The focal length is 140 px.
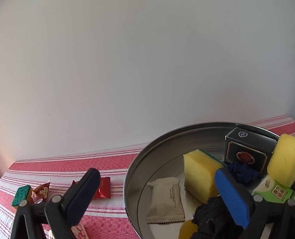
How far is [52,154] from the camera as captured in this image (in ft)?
1.325

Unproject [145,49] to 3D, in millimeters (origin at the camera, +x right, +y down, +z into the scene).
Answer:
(-7, -156, 281)

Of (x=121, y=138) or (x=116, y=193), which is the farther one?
(x=121, y=138)

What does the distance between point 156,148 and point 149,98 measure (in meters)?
0.133

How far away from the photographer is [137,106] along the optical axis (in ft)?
1.099

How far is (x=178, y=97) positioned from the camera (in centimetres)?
32.4

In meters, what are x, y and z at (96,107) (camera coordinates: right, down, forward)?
(-0.129, -0.031, 0.339)

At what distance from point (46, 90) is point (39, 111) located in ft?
0.263

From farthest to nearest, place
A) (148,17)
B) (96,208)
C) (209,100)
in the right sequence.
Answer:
(209,100)
(148,17)
(96,208)

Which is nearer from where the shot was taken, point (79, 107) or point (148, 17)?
point (148, 17)

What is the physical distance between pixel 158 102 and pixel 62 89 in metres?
0.260

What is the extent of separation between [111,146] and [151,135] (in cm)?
11.9

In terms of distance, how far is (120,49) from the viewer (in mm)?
280

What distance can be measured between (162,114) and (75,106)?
0.764 ft

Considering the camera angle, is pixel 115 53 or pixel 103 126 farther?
pixel 103 126

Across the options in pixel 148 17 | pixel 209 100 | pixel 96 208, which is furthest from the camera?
pixel 209 100

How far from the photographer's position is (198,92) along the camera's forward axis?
0.320 meters

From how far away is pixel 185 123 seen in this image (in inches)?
13.75

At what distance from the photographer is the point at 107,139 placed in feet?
1.229

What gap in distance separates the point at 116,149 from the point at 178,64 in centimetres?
26.3

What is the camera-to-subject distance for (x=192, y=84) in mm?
311

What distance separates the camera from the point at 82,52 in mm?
279

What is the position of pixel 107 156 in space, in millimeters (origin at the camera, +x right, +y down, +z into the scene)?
(-104, 92, 340)
